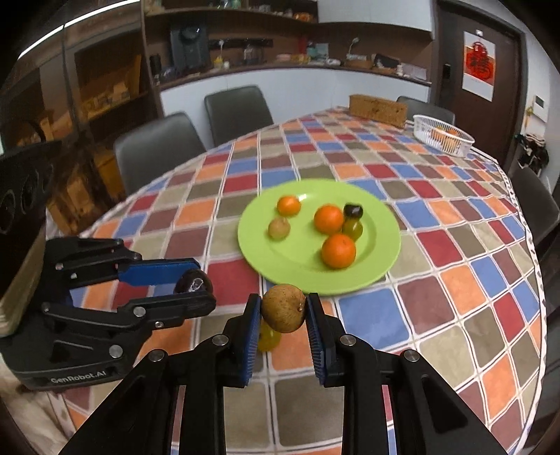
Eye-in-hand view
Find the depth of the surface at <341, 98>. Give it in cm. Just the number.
165.7
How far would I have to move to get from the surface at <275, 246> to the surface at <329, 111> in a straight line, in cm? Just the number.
89.4
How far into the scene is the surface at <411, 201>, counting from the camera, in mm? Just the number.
345
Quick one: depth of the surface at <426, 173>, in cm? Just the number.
42.4
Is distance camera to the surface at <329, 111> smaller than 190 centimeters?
yes
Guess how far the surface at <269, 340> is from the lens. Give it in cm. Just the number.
17.5
